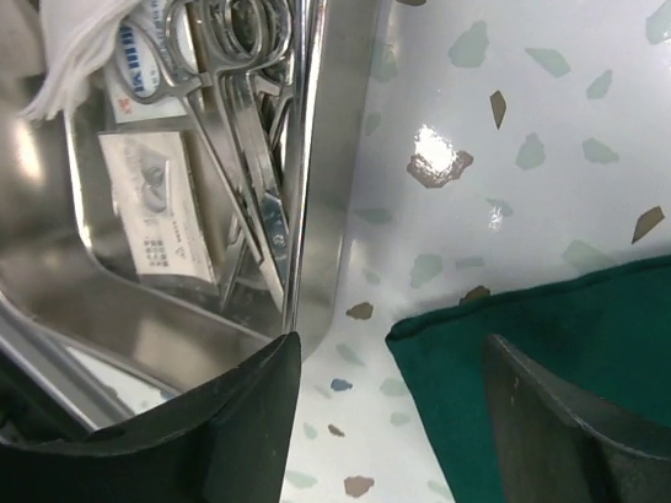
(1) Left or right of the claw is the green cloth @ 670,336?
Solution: Going by the photo, right.
